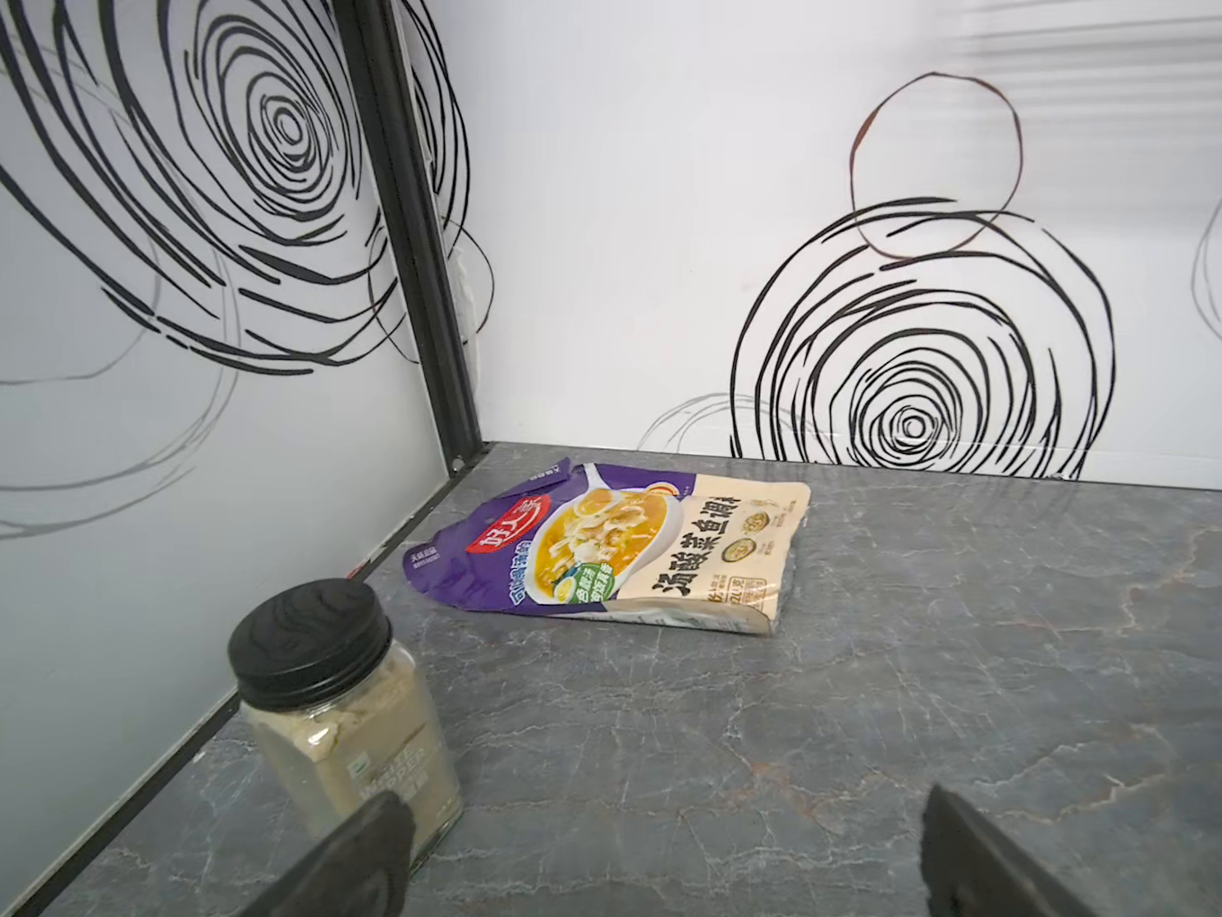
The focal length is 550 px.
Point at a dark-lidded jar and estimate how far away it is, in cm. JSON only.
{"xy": [337, 709], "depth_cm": 16.9}
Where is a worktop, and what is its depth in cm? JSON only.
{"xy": [908, 681], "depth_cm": 28.3}
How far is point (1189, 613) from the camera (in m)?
0.32
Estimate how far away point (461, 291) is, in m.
0.53
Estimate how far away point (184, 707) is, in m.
0.32
